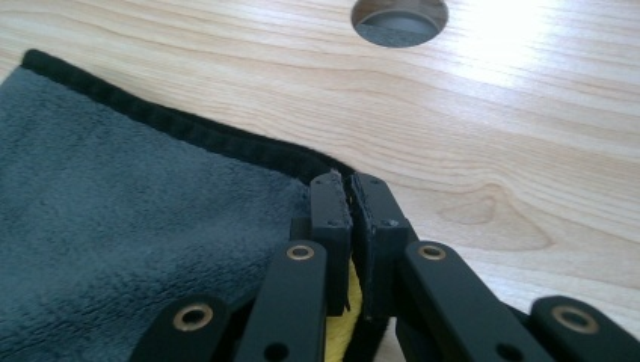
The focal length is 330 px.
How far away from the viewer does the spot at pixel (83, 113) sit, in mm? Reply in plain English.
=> The camera is separated from the spot at pixel (83, 113) by 163mm.
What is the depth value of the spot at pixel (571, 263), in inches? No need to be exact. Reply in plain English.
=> From where the picture was taken, the spot at pixel (571, 263) is about 4in away.
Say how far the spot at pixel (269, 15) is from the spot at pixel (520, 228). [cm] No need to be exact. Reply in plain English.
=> Measured point to point, the spot at pixel (269, 15) and the spot at pixel (520, 228) are 17cm apart.
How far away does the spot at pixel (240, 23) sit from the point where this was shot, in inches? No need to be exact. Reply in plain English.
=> The estimated depth of the spot at pixel (240, 23) from the camera is 7in.
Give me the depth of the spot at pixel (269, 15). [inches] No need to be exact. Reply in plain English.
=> The spot at pixel (269, 15) sits 7in from the camera.
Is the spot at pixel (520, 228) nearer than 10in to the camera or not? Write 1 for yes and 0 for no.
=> 1
